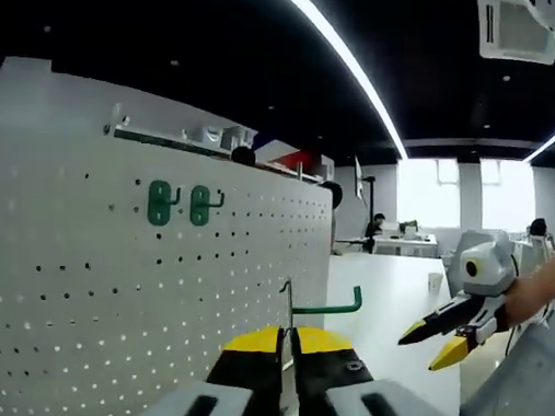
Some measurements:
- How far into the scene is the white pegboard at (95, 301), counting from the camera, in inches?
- 5.9 inches.
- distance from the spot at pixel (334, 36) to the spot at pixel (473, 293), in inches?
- 83.6 inches.
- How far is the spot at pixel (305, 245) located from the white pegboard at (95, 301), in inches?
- 14.3 inches.
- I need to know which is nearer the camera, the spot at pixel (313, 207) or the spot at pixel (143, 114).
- The spot at pixel (313, 207).
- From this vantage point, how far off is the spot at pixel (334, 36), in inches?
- 61.9 inches.
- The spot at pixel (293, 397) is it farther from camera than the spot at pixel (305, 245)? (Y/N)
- N.
